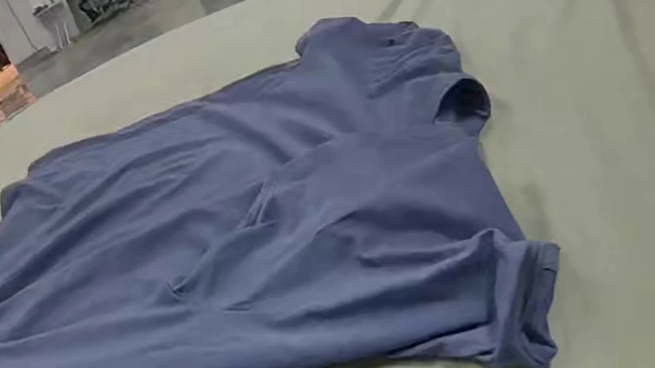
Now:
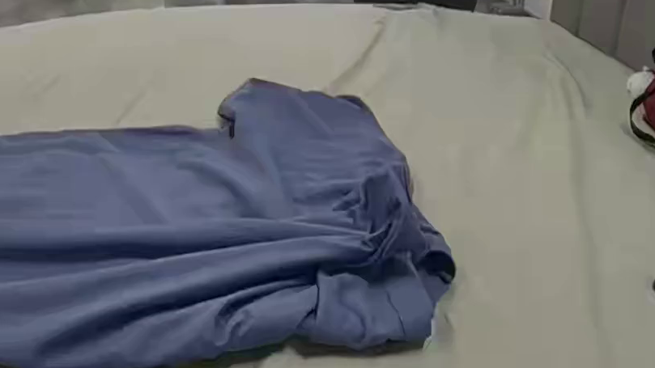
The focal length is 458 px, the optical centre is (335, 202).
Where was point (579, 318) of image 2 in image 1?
[654, 140]
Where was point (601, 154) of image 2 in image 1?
[644, 3]
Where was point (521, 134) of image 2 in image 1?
[564, 8]
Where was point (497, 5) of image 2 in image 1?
out of view
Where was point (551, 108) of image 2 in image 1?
out of view
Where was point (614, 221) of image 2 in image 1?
out of view
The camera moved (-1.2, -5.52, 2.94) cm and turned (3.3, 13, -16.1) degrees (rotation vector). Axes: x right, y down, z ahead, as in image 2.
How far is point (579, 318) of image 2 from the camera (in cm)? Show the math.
In image 1: (654, 140)
Lens distortion: too large to triangulate
Depth ≈ 29.6 cm
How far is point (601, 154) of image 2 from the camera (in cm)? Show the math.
In image 1: (644, 3)
Lens distortion: too large to triangulate
Depth ≈ 49.6 cm
